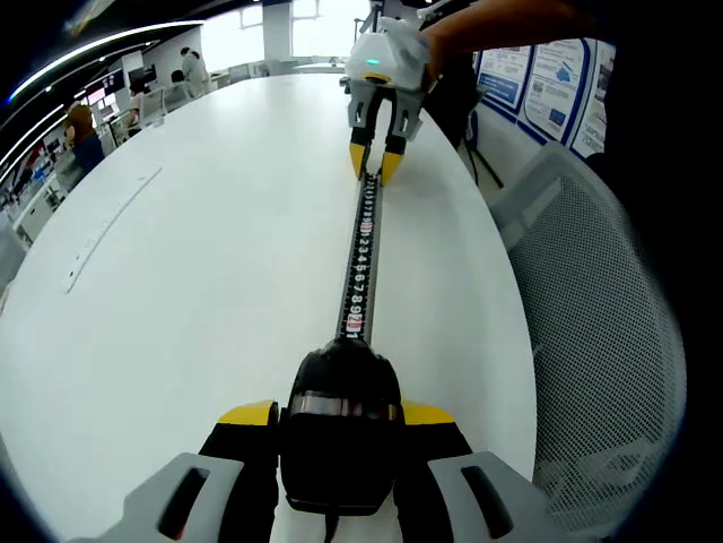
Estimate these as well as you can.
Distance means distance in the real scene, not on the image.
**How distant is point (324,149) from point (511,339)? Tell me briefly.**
Estimated: 375 millimetres.

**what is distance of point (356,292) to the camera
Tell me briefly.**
Around 194 millimetres.

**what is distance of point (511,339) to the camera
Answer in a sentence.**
That's 182 millimetres.

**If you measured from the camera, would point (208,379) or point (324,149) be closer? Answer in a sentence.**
Pretty sure it's point (208,379).

